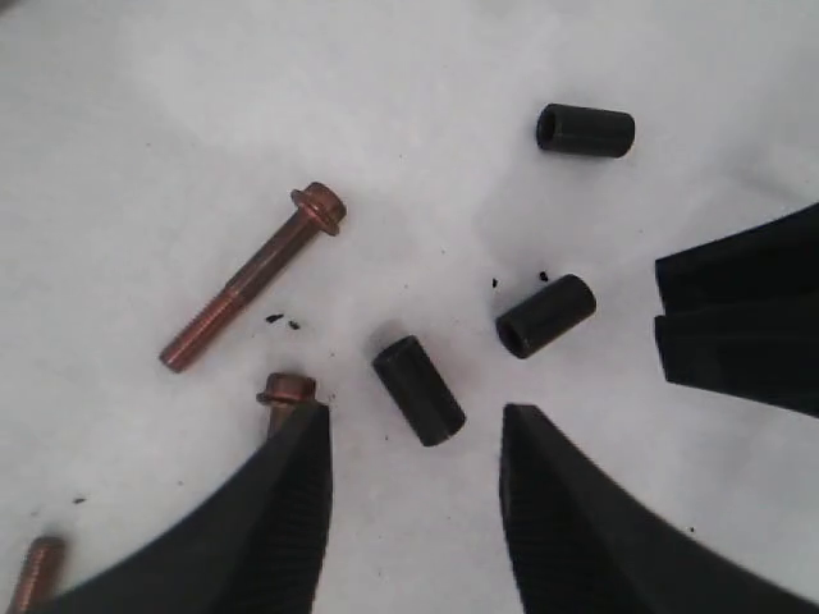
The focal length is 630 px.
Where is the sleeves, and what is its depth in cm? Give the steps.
Location: (419, 390)
Opposite edges: (389, 345), (448, 438)
Size in pixels = sqrt((448 - 389)^2 + (438 - 345)^2) = 110 px
Actual size ≈ 3.6 cm
Distance = focal length * actual size / size in pixels = 630 * 3.6 / 110 = 20.6 cm
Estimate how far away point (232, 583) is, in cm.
6.4
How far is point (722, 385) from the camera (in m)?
0.16
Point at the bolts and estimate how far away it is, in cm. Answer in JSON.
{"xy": [257, 288], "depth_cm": 20.0}
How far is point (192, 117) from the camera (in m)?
0.21
